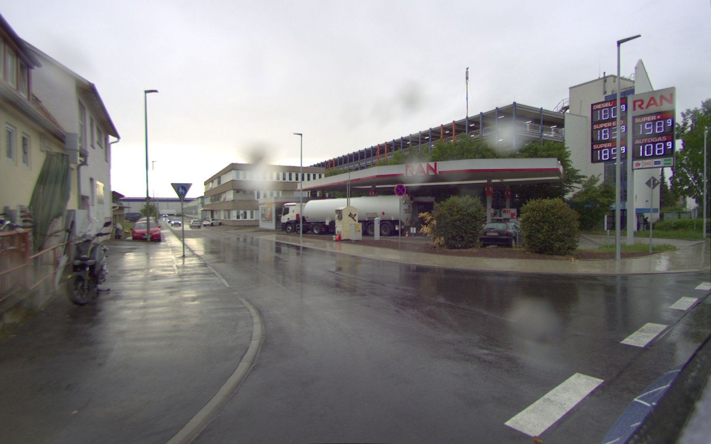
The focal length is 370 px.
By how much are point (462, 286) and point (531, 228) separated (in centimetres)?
381

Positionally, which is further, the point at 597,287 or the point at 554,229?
the point at 554,229

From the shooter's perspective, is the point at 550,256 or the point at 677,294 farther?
the point at 550,256

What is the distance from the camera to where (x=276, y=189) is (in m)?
69.6

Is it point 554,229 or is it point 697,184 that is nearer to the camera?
point 554,229

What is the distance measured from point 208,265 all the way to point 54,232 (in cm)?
456

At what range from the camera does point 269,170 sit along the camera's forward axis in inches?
2715

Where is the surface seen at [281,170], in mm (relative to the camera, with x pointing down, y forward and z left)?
(-8717, 69865, 13170)

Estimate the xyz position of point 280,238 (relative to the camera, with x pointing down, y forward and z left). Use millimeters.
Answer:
(1555, 28347, 5376)

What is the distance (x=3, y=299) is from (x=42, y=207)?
12.8ft

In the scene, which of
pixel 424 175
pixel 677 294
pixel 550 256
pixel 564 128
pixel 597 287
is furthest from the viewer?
pixel 564 128

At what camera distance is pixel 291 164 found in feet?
231

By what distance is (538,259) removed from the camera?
13.7 meters

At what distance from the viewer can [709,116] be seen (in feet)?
150

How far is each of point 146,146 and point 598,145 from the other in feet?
89.1

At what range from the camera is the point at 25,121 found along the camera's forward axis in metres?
9.14

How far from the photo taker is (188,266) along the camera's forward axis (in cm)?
1139

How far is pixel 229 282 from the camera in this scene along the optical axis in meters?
9.16

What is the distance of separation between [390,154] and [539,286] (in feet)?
182

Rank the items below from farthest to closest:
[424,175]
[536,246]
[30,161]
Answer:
1. [424,175]
2. [536,246]
3. [30,161]

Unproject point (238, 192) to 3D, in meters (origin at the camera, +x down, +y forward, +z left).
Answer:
(-4.39, 66.23, 20.22)

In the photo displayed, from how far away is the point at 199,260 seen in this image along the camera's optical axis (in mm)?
13432

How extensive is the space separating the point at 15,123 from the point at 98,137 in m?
15.2
